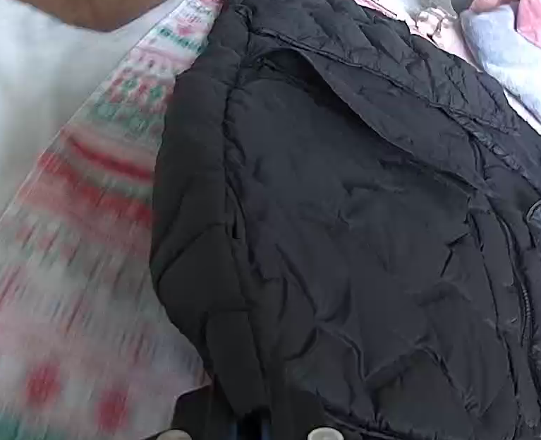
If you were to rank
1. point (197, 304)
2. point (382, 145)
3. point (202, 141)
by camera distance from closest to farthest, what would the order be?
point (197, 304)
point (202, 141)
point (382, 145)

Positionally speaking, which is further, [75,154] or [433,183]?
[433,183]

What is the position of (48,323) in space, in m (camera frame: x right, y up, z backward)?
(-0.086, -0.039, -0.150)

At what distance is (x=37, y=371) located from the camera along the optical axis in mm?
137

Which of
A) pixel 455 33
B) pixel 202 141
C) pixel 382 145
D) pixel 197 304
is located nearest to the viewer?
pixel 197 304

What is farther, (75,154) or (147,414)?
(75,154)

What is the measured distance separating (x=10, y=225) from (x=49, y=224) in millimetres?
18

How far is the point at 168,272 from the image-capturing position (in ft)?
0.467

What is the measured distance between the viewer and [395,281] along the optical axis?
8.76 inches

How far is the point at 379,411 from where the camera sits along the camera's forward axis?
0.171 meters

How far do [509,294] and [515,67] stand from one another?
0.496 m

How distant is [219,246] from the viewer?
0.142 metres

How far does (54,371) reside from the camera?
0.460 feet

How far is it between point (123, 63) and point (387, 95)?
7.96 inches

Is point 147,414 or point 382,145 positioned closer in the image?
point 147,414

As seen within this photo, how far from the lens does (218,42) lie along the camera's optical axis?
0.275 metres

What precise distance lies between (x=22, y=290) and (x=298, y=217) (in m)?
0.134

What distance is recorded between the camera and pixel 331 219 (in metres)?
0.230

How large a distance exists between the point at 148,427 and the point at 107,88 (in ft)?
0.647

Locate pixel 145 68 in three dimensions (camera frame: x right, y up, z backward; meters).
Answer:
(-0.083, 0.104, -0.273)

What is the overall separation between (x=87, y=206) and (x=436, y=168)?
0.234m

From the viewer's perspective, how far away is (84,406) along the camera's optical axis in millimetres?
138

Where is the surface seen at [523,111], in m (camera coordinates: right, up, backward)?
(0.416, 0.185, -0.615)
